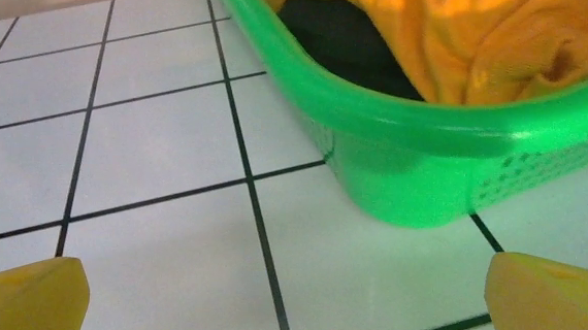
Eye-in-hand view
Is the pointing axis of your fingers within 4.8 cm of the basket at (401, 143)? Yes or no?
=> Yes
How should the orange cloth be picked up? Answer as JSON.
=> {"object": "orange cloth", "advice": "pinch a raised fold and lift it slowly so it doesn't snag"}
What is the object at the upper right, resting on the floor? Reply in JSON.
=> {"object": "green laundry basket"}
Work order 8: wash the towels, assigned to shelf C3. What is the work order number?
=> The work order number is 8.
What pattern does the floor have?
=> The floor has a grid of pale tiles separated by dark grout lines.
